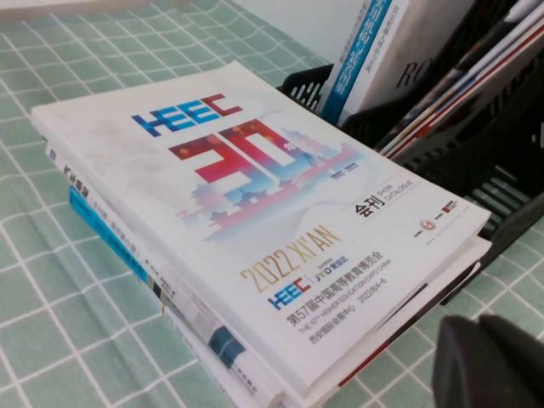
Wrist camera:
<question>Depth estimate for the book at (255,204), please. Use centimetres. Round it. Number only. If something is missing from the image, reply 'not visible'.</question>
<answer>36</answer>
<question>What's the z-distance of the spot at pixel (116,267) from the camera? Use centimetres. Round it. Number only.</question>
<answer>44</answer>
